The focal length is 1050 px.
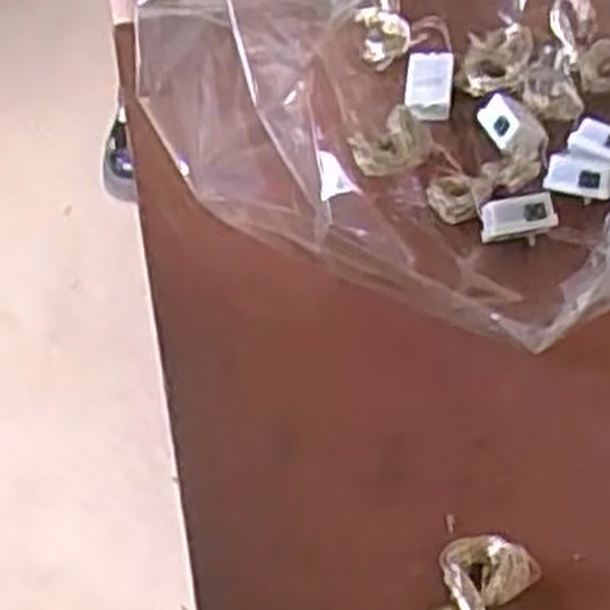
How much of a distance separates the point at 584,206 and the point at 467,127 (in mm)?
65

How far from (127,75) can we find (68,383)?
87.4 cm

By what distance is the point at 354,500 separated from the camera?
33.6 cm

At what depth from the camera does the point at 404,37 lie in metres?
0.489

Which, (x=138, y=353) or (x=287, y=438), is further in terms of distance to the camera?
(x=138, y=353)

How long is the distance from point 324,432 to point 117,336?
106.3 centimetres

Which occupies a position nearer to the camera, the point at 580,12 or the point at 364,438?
the point at 364,438

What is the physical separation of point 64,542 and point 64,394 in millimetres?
214

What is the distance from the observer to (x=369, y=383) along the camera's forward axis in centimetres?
36.7

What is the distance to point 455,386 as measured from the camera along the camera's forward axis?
1.171ft

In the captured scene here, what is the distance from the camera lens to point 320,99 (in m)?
0.470

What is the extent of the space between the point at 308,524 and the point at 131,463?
3.079ft

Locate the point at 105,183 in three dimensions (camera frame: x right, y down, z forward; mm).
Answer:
(-269, -165, 1522)

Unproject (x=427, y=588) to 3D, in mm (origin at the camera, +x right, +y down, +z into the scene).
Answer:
(36, 85, 309)

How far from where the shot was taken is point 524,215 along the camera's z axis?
0.401 metres

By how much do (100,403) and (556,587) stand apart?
1047mm

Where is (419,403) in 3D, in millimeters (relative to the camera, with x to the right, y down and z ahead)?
(39, 34, 357)

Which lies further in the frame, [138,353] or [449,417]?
[138,353]

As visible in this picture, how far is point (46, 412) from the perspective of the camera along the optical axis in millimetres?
1299

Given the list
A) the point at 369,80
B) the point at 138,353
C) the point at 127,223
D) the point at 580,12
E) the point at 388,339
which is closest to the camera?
the point at 388,339

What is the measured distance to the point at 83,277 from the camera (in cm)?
146.2

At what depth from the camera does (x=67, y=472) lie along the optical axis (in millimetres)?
1209

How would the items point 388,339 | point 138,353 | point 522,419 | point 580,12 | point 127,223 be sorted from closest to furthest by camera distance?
point 522,419 < point 388,339 < point 580,12 < point 138,353 < point 127,223
